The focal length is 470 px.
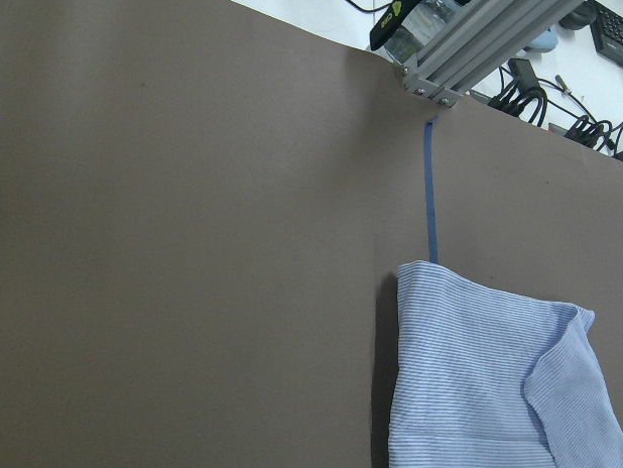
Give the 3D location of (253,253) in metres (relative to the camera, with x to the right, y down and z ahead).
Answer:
(-0.044, 0.015, 0.359)

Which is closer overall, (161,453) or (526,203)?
(161,453)

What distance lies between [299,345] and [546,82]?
0.737 m

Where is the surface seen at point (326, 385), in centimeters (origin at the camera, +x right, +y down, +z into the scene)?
(1.1, 11.4, 35.2)

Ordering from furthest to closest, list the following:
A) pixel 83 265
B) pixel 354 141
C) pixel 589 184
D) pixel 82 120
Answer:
pixel 589 184 > pixel 354 141 > pixel 82 120 > pixel 83 265

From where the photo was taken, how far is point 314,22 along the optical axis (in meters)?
0.623

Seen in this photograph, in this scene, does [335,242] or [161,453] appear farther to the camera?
[335,242]

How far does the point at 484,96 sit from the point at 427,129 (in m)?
0.268

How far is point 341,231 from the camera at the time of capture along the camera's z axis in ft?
1.321

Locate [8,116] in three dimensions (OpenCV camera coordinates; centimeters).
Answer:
(-20.0, -7.8, 31.1)

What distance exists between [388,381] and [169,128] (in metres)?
0.264

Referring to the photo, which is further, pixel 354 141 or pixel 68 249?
pixel 354 141

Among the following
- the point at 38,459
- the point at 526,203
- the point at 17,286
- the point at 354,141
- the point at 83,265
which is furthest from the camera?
the point at 526,203

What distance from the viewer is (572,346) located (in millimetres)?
451

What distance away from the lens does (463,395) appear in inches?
15.24

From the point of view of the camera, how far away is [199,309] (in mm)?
327

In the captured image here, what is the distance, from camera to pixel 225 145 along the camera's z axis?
37.8 cm

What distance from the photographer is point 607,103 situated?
3.028 feet

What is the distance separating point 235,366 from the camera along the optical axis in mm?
325

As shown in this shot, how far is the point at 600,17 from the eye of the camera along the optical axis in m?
1.000

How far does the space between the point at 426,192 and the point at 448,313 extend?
0.422ft

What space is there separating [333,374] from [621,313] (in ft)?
1.315

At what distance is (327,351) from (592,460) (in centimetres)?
30.0
